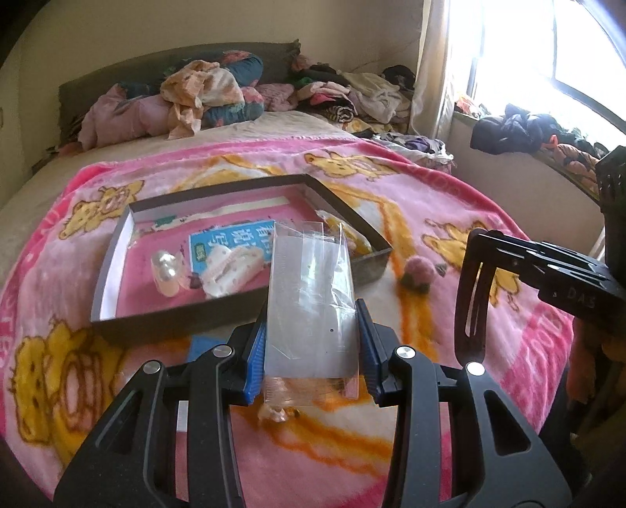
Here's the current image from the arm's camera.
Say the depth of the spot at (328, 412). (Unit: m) I'd estimate 0.146 m.
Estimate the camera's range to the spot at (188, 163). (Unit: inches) The depth is 19.1 in.
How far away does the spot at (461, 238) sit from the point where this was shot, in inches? Roughly 13.8 in.
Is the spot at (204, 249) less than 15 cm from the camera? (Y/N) N.
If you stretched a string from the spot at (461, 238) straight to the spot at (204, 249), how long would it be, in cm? I get 38.9 cm.
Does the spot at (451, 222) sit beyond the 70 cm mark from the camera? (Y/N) N.
